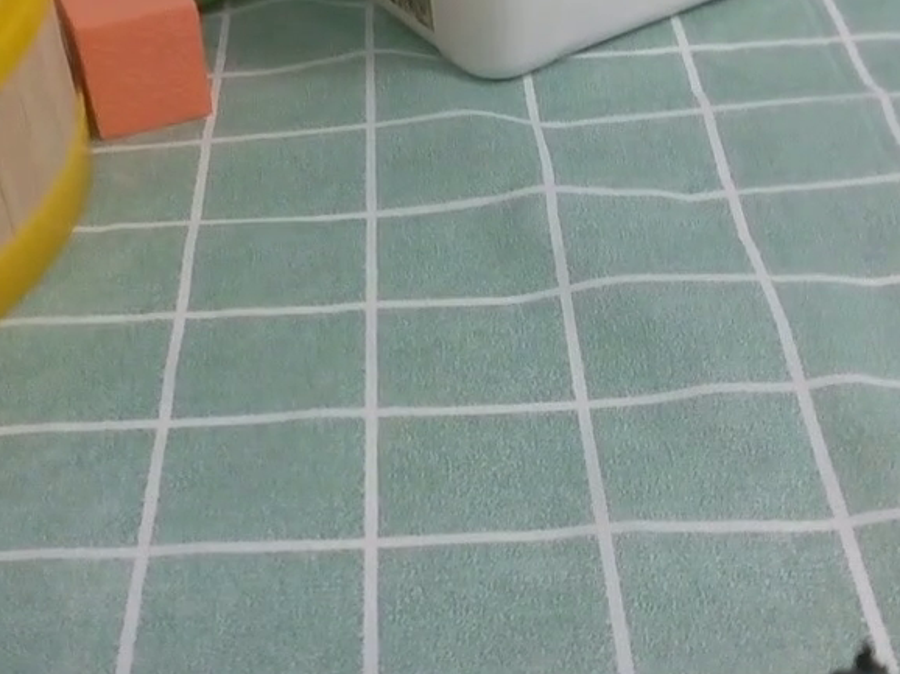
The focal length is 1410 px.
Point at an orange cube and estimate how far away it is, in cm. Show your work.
Position in the image: (130, 45)
Endpoints: (77, 60), (201, 31)
Size in the image = sqrt((201 - 77)^2 + (60 - 31)^2) = 127 px
Physical size ≈ 3.6 cm
Distance = focal length * physical size / size in the image = 1410 * 3.6 / 127 = 40.0 cm
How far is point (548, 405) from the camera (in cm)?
32.0
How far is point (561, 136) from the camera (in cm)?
40.1
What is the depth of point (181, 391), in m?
0.333
